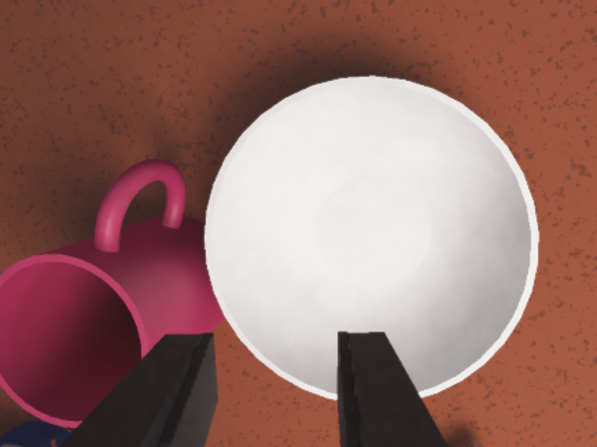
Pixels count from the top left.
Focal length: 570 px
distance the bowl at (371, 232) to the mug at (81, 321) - 156 millimeters
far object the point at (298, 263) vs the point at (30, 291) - The point at (298, 263)
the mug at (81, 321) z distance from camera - 295 millimeters
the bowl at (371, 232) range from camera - 301 millimeters
